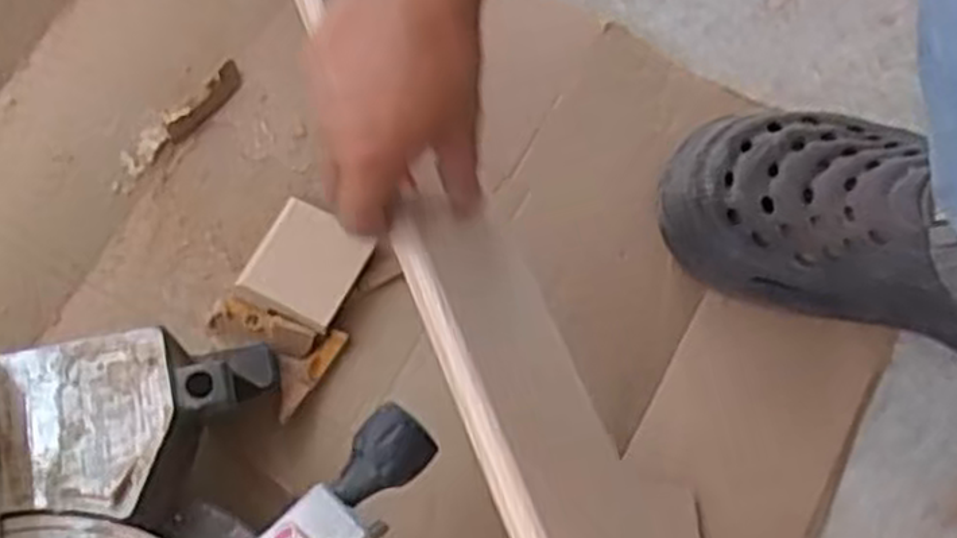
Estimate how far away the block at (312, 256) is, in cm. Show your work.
Opposite edges: (330, 213), (272, 310)
Real span: about 7.1 cm
Span in pixels = sqrt((330 - 272)^2 + (310 - 213)^2) = 113 px
Focal length: about 1000 px
Distance = focal length * real span / span in pixels = 1000 * 7.1 / 113 = 62.8 cm
